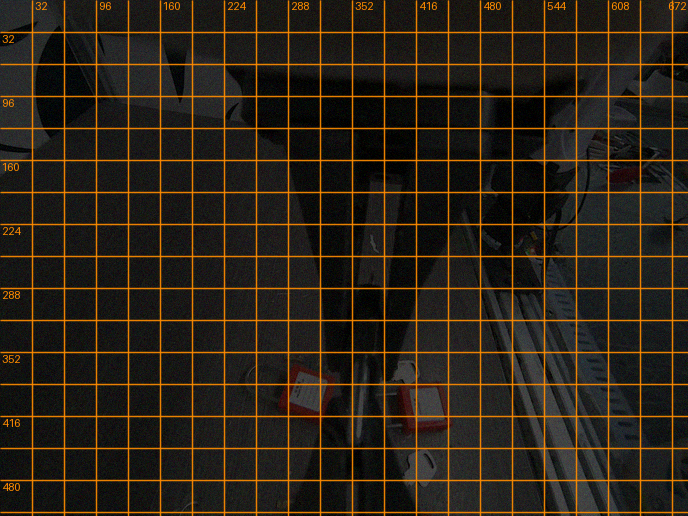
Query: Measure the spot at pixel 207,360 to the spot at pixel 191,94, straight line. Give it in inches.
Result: 22.8
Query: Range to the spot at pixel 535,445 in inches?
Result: 11.7
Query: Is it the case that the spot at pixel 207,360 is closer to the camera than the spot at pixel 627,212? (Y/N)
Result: Y
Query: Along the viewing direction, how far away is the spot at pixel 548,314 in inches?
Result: 15.1
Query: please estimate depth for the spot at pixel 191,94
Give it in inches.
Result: 24.9
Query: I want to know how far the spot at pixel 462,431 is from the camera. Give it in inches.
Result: 11.6
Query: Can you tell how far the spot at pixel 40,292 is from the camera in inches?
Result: 13.1
